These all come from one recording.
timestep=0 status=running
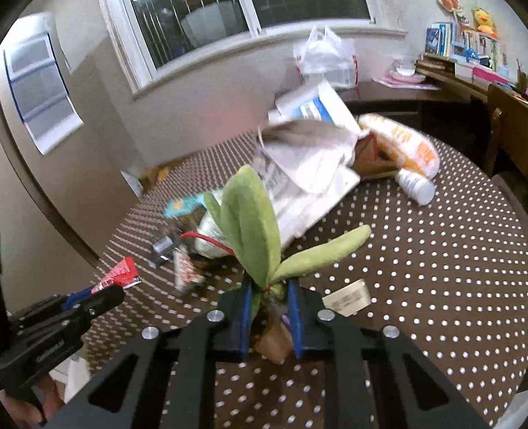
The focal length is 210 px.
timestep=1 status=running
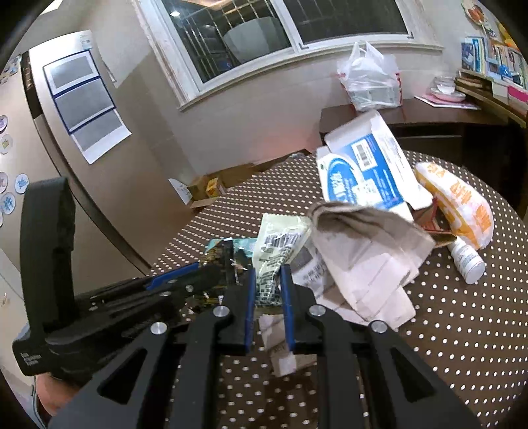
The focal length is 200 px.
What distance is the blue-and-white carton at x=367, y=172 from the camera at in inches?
Around 8.6 inches.
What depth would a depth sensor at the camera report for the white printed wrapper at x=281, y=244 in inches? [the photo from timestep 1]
Around 5.4 inches.
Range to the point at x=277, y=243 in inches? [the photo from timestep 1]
Around 5.4 inches.
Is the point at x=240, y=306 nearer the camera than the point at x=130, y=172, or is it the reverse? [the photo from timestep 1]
The point at x=240, y=306.
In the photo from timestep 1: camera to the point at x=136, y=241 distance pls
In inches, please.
Around 31.9 inches.
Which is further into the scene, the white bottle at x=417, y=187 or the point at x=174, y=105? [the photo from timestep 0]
The point at x=174, y=105.
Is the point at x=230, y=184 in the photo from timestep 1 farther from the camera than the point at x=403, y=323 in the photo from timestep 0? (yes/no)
Yes.
